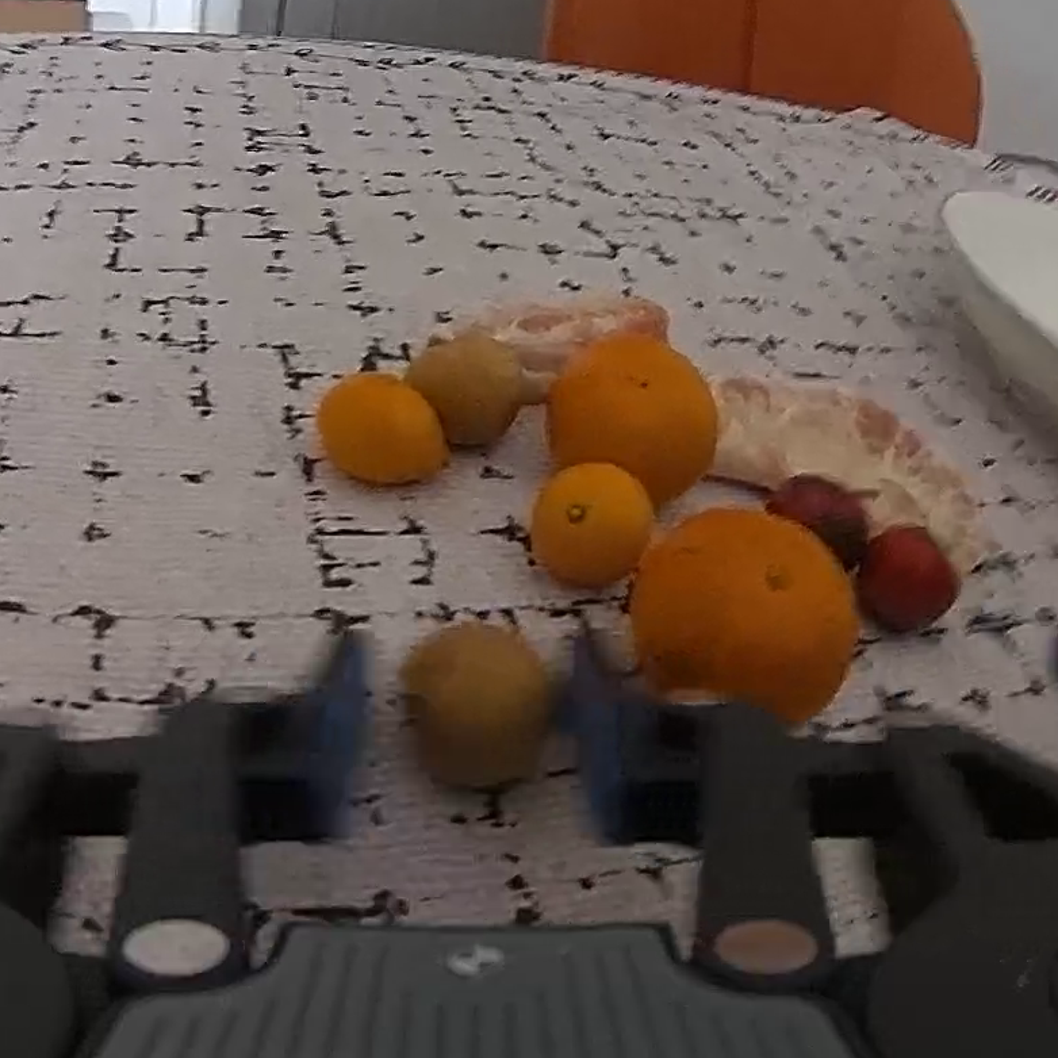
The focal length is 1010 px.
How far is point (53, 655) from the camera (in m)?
0.160
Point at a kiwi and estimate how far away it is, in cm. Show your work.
Pixel: (480, 704)
Edges: (477, 621), (477, 792)
Size in pixels = 792 - 621 = 171 px
True size ~ 2.8 cm
Depth = focal length * true size / size in pixels = 1010 * 2.8 / 171 = 16.5 cm
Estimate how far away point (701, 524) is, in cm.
17.6
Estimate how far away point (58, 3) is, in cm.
143.6
